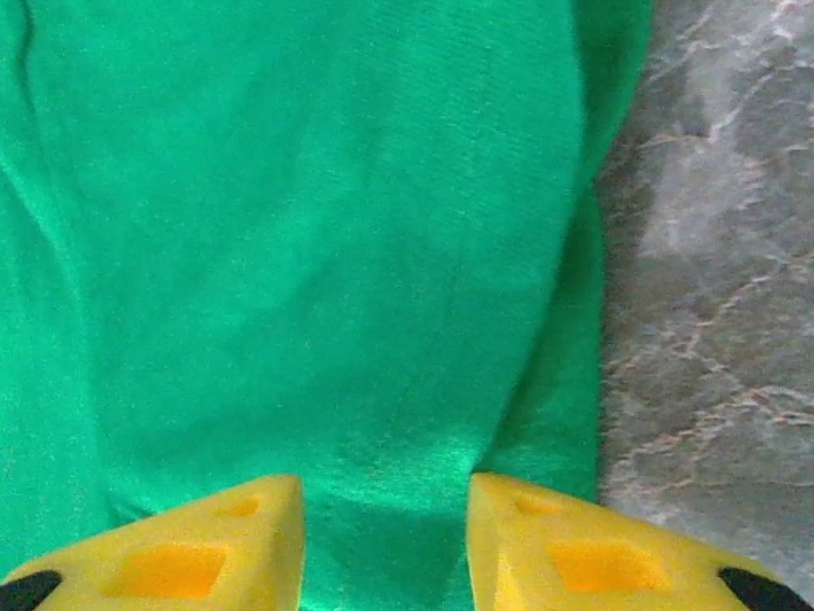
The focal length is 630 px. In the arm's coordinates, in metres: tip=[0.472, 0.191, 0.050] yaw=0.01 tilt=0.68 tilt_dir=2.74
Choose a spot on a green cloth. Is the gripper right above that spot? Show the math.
Green cloth: pixel (245, 155)
Spot straight below the gripper: (447, 455)
Gap right in the image ≈ -0.046 m
Gap up in the image ≈ 0.050 m
Image right, in the arm's axes = (cos(yaw), sin(yaw)) = (cos(0.01), sin(0.01)) = (1.000, 0.010)
Image up, in the arm's axes = (-sin(yaw), cos(yaw)) = (-0.010, 1.000)
Move = gap right × image right + gap up × image up = -0.046 × (1.000, 0.010) + 0.050 × (-0.010, 1.000) = (-0.046, 0.050) m
Target = tip + move = (0.472, 0.191) + (-0.046, 0.050) = (0.426, 0.241) m
Distance to move = √((-0.046)² + 0.050²) = 0.068 m
Lined up (within 0.02 m)? 0.068 ≥ 0.02, so no
